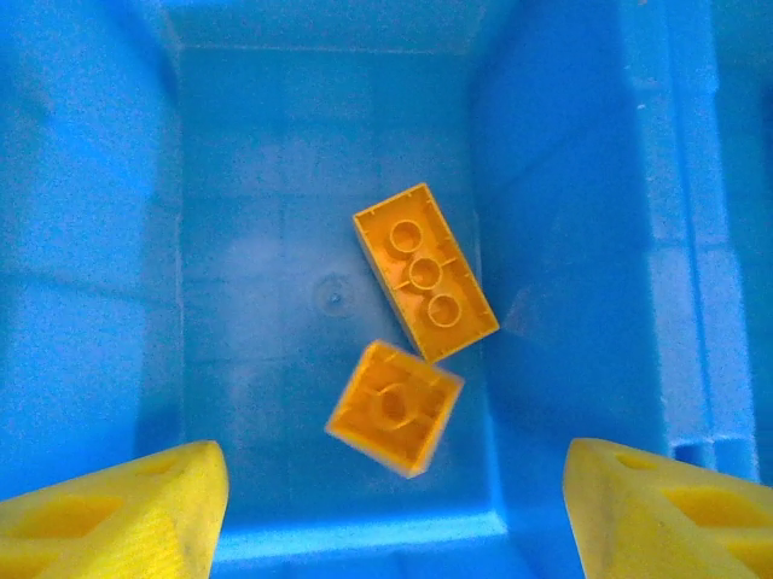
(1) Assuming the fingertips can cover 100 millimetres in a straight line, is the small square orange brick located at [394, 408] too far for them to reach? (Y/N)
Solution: N
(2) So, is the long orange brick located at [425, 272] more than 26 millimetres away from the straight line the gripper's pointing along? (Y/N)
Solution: N
